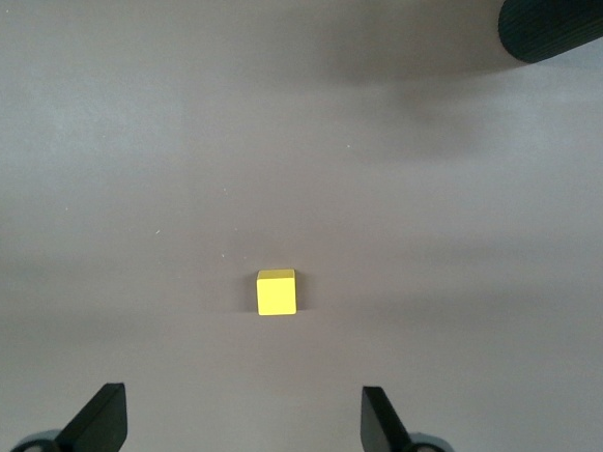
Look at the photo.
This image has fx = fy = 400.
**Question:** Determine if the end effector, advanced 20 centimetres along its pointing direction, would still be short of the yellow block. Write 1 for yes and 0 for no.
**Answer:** 1

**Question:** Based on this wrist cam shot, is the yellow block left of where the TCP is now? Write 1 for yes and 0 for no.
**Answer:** 0

